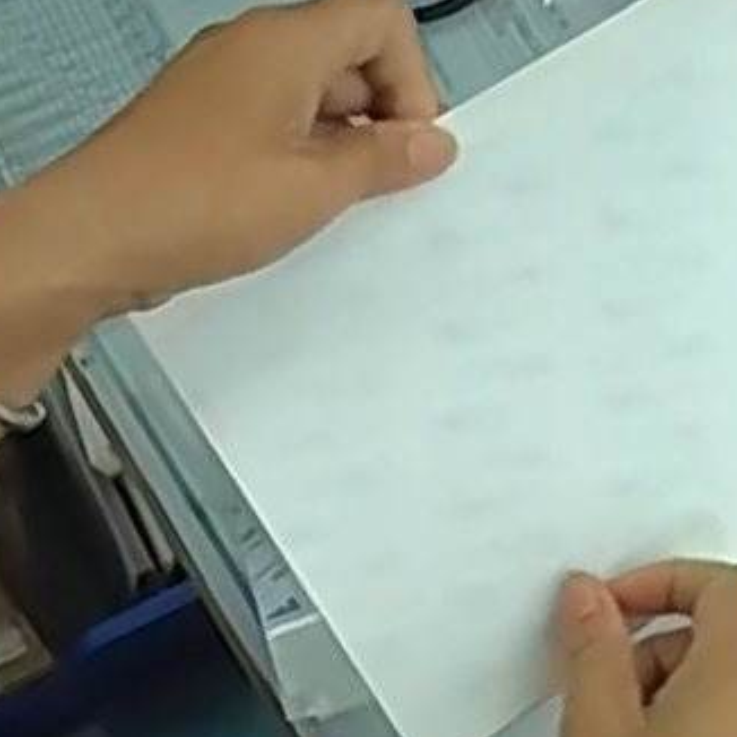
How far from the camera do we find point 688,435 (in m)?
0.445

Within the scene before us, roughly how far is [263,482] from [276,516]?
0.011 meters

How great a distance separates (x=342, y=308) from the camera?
1.411 ft

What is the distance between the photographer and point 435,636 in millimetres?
440

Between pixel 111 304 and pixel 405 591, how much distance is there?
0.127 m

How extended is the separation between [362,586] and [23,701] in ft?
3.050

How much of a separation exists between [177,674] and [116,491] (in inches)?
9.49

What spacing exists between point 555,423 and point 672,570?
58 mm

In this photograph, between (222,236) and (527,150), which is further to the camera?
(527,150)

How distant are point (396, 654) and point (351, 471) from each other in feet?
0.190

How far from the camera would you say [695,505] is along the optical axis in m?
0.446

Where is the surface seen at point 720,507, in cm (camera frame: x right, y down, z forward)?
(11.1, 4.4, 44.6)

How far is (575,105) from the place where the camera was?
42.8 cm

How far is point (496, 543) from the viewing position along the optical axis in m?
0.442

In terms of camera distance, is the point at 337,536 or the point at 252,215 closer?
the point at 252,215

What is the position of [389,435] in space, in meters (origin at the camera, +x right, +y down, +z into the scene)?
(0.007, 0.020, 0.439)

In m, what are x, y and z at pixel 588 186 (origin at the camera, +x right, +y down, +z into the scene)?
(0.067, -0.055, 0.436)

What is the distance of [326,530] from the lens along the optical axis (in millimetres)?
438

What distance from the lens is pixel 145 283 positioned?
15.22 inches

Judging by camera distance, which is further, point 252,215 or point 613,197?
point 613,197

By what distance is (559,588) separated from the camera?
0.440 meters
